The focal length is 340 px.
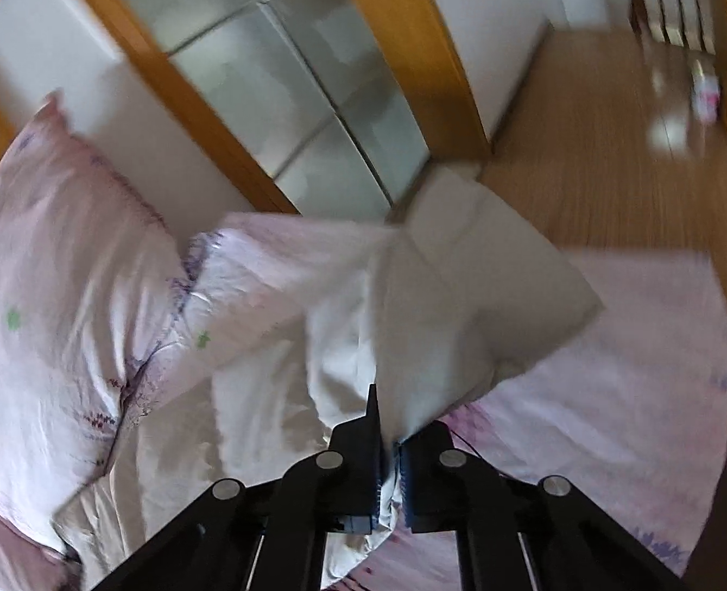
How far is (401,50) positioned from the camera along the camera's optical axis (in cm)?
108.4

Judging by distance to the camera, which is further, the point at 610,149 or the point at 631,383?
the point at 610,149

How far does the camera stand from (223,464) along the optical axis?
0.205 m

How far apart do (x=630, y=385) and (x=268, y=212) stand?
61.3 cm

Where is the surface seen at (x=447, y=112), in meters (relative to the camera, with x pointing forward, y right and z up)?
(1.241, 0.343, 0.783)

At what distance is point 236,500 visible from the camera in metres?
0.063

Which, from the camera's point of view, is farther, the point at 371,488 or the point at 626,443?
the point at 626,443

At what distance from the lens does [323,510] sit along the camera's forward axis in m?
0.063

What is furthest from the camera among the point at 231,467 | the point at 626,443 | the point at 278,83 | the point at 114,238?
the point at 278,83

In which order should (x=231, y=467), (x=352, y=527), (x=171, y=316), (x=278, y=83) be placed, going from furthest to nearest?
1. (x=278, y=83)
2. (x=171, y=316)
3. (x=231, y=467)
4. (x=352, y=527)

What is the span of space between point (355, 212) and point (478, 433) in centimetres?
114.3

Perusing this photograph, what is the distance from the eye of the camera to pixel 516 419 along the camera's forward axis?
13.5 cm

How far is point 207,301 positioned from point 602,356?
0.357 metres

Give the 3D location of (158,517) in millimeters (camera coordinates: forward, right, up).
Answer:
(208, -190, -194)

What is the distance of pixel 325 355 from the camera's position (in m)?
0.211

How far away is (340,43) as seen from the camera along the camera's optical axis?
1005mm

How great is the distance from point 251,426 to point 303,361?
0.061 meters

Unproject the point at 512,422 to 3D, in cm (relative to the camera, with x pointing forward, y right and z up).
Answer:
(13.6, 6.8, -5.9)

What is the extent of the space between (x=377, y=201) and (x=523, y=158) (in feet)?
2.205

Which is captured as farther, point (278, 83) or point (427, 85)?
point (427, 85)

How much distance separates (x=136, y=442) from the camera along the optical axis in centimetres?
28.4

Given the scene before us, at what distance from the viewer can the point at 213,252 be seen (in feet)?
1.316

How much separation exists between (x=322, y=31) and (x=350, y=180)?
60.0 centimetres
